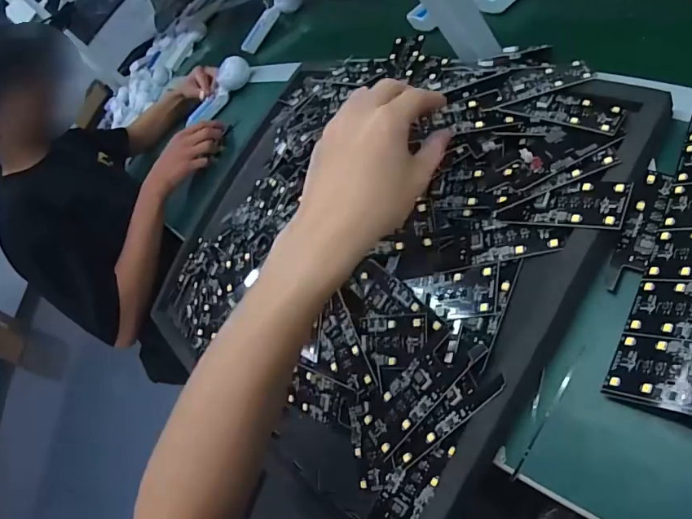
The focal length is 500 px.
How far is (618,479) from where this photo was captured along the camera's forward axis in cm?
24.3

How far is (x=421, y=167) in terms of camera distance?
0.316m

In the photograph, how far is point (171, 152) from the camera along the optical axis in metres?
0.814

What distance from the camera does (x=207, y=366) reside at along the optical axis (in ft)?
0.948

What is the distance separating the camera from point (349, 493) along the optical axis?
1.183ft

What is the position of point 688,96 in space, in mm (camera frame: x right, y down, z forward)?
(259, -141, 318)

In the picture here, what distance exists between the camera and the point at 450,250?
1.235ft

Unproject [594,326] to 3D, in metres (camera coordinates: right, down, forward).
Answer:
(0.161, 0.043, 0.298)

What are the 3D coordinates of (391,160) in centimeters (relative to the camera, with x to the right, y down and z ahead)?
(2.5, -5.9, 29.5)

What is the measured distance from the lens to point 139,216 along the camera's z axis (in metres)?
0.811

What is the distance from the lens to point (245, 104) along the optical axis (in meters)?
0.887

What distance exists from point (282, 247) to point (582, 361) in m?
0.203

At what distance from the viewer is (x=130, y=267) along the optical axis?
31.14 inches
